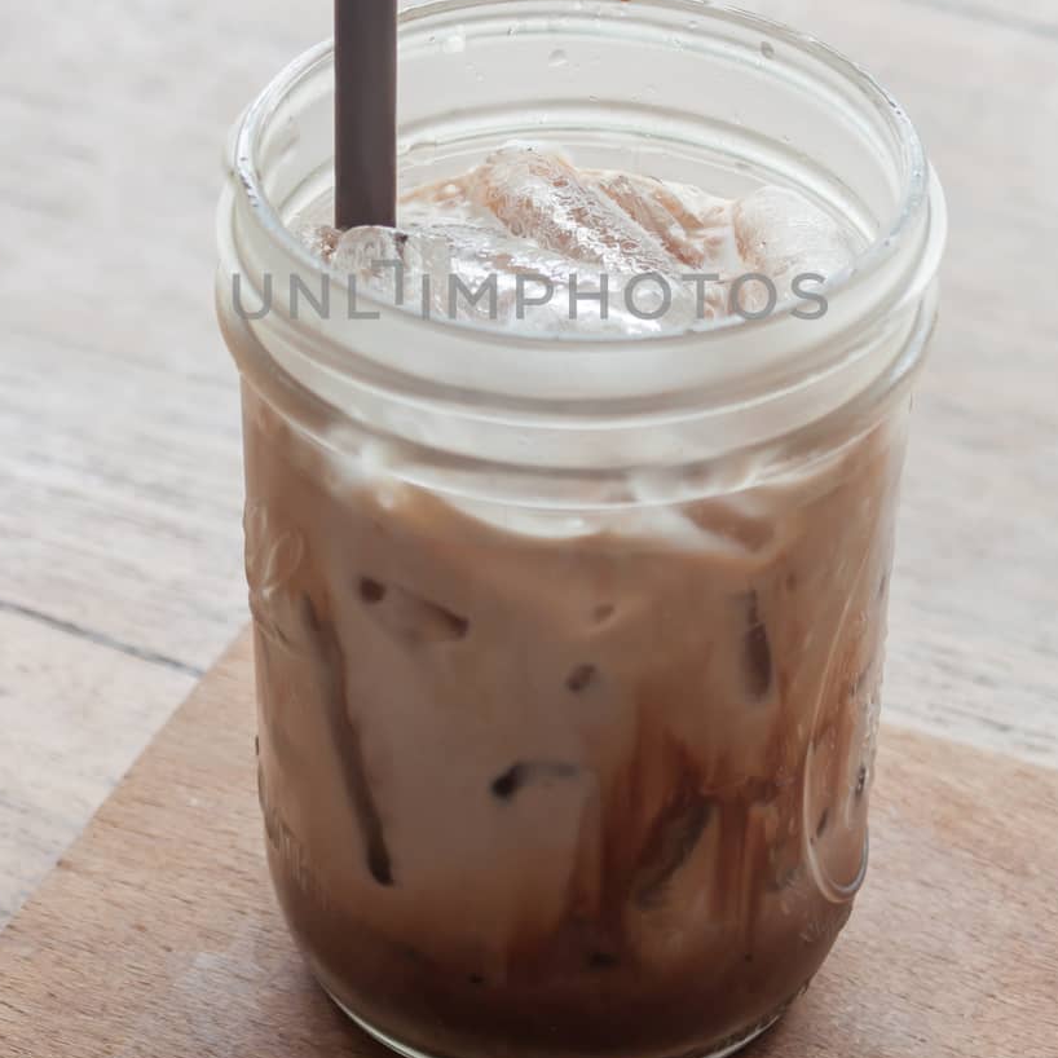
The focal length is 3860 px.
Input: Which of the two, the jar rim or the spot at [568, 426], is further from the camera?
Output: the jar rim
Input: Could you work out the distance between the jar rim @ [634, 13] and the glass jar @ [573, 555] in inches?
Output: 3 in
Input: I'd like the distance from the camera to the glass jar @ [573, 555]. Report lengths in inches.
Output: 16 in
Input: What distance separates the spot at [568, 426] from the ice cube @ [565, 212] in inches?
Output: 2 in
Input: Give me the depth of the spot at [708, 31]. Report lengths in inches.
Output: 18 in
